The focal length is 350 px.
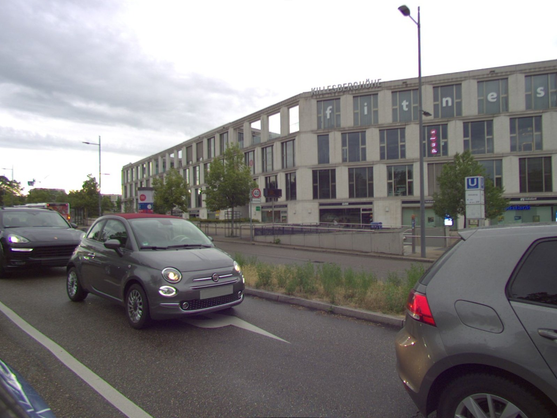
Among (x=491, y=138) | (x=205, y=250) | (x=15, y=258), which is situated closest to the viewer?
(x=205, y=250)

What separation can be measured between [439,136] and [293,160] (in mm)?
16453

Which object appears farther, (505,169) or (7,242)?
(505,169)

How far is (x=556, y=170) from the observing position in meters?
32.2

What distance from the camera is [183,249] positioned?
16.3 feet

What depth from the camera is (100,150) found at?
40.2 m

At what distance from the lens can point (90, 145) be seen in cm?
3978

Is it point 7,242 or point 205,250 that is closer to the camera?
point 205,250

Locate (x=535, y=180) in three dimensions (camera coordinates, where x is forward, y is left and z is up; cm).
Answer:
(3301, -2513, 267)

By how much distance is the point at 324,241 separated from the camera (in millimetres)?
17615

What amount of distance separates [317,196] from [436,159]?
14.1 meters

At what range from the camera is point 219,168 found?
2432 centimetres

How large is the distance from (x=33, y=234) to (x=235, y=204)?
1740 centimetres

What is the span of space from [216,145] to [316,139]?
2199 centimetres

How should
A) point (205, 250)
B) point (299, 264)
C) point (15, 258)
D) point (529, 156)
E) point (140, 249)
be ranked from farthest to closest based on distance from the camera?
point (529, 156) > point (299, 264) > point (15, 258) > point (205, 250) > point (140, 249)

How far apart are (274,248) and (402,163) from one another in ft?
77.5

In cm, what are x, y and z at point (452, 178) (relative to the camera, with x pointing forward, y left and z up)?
(2549, -1298, 218)

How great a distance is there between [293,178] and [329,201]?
5699mm

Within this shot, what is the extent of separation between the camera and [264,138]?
152 feet

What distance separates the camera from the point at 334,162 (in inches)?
1551

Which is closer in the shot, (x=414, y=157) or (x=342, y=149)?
(x=414, y=157)

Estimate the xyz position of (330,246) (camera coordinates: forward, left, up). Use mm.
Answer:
(17407, -2621, -1853)

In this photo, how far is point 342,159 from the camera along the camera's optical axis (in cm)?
3952
